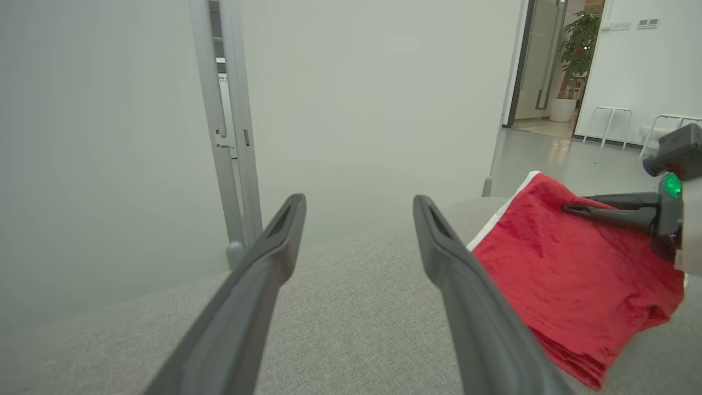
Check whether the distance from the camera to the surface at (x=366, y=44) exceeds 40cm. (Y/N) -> Y
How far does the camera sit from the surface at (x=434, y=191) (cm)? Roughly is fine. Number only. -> 93
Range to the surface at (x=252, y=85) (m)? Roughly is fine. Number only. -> 0.55
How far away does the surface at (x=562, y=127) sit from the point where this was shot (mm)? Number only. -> 3698
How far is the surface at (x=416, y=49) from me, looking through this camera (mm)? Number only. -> 725
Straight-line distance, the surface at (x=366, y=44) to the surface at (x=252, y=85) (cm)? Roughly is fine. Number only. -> 30
